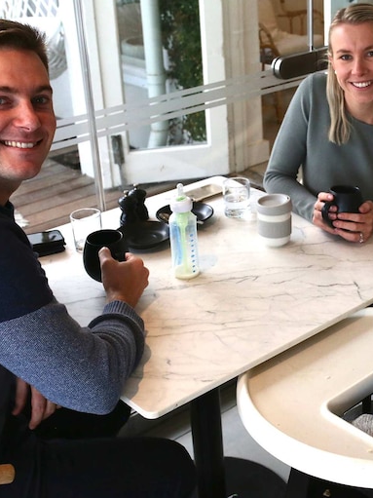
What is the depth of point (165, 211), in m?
1.881
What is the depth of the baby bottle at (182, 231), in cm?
156.2
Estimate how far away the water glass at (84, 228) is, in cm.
185.7
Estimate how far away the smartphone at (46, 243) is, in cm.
173.5
